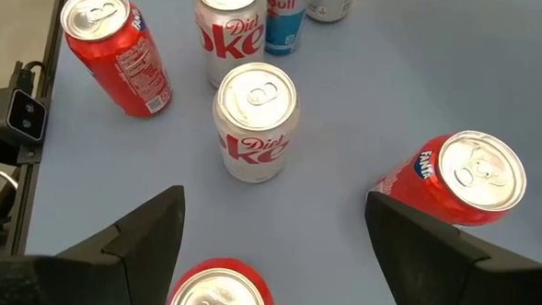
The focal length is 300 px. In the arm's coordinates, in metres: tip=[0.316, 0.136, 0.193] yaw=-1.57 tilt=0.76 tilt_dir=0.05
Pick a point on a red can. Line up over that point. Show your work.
Red can: pixel (221, 296)
Where the gripper would land: (272, 252)
Error right in the picture ≈ -0.031 m
Error up in the picture ≈ -0.033 m
Picture right, in the arm's axes = (cos(yaw), sin(yaw)) = (cos(-1.57), sin(-1.57)) = (0.001, -1.000)
Picture up, in the arm's axes = (-sin(yaw), cos(yaw)) = (1.000, 0.001)
Move = error right · picture right + error up · picture up = -0.031 · (0.001, -1.000) + (-0.033) · (1.000, 0.001) = (-0.033, 0.031) m
New position = tip + move = (0.316, 0.136) + (-0.033, 0.031) = (0.283, 0.167) m
Length of the move = √((-0.033)² + 0.031²) = 0.045 m
Lined up before moving (within 0.02 m)? 0.045 ≥ 0.02, so no
